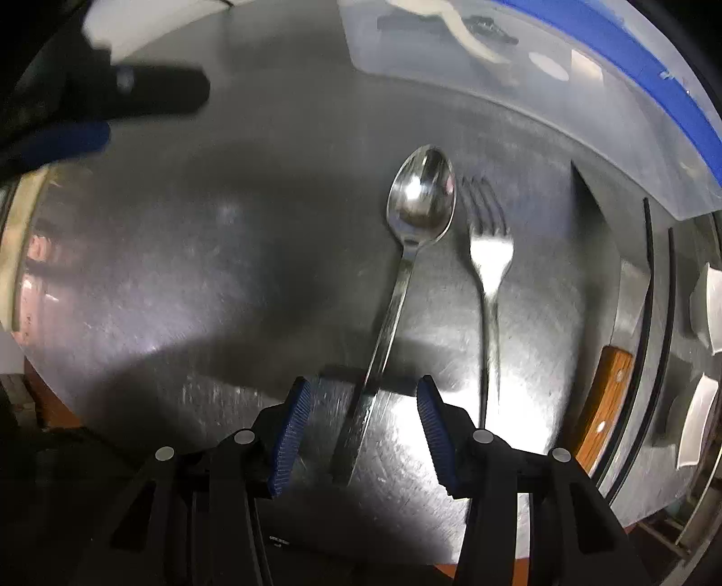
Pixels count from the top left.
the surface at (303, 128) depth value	17.6 centimetres
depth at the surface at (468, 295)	16.3 centimetres
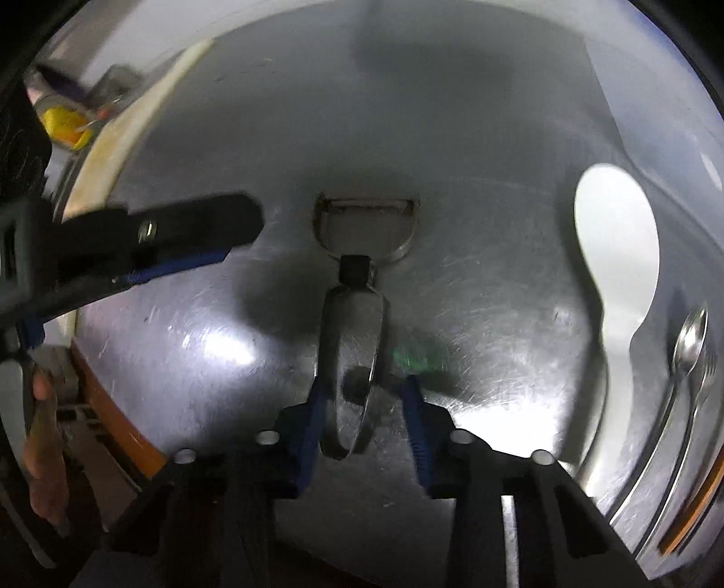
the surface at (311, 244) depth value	16.3 centimetres
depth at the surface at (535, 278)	12.9 centimetres
